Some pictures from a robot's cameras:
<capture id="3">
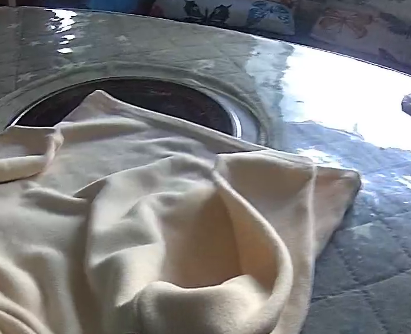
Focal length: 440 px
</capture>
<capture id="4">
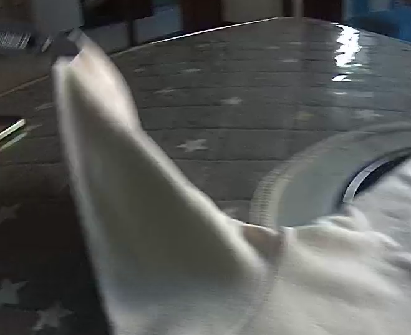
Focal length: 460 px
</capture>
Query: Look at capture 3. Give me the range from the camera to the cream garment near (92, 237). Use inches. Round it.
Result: Around 11 in.
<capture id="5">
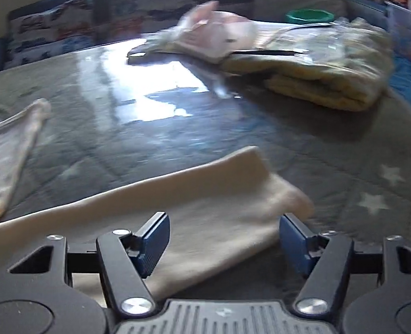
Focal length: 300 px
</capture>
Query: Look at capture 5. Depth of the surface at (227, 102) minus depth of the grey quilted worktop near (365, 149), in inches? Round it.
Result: Around 3 in.
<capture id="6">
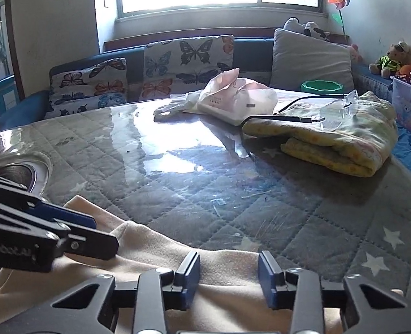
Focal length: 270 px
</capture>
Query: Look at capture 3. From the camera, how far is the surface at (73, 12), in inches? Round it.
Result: Around 31 in.
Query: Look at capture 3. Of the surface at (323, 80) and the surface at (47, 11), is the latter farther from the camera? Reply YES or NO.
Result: YES.
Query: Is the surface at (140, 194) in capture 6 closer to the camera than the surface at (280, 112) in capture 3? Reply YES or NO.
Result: YES.
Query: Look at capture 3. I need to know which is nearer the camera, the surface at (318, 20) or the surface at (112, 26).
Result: The surface at (112, 26).
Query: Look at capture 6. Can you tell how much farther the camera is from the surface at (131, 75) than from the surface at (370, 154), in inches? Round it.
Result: Around 61 in.
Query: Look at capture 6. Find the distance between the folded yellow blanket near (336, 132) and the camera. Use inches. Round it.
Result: Around 11 in.
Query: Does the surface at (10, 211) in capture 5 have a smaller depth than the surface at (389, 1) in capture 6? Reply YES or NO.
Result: YES.
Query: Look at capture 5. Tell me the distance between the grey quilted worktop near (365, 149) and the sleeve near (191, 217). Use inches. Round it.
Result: Around 6 in.
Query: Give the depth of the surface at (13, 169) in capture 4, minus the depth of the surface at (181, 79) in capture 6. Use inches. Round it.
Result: -52 in.
